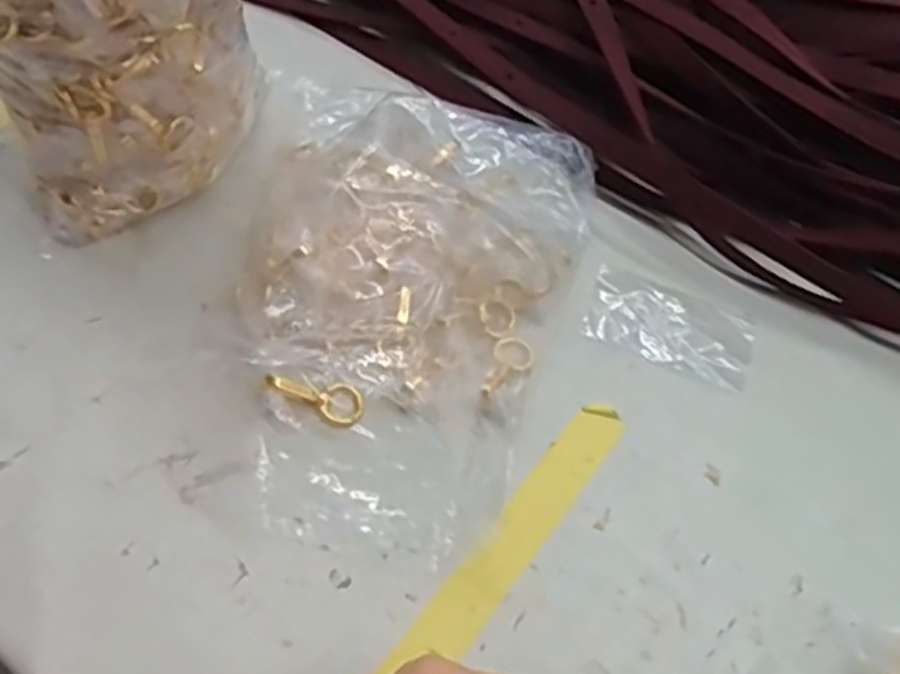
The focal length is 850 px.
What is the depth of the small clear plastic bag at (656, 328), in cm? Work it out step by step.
Edge pixels: (589, 299), (750, 361)
Actual size ≈ 9.4 cm
Size in pixels = √((750 − 589)² + (361 − 299)²) = 173 px
Depth = focal length × actual size ÷ size in pixels = 850 × 9.4 ÷ 173 = 46.2 cm
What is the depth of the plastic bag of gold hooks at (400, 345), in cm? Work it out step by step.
Edge pixels: (454, 104), (334, 549)
Actual size ≈ 23.4 cm
Size in pixels = √((454 − 334)² + (549 − 104)²) = 461 px
Depth = focal length × actual size ÷ size in pixels = 850 × 23.4 ÷ 461 = 43.1 cm
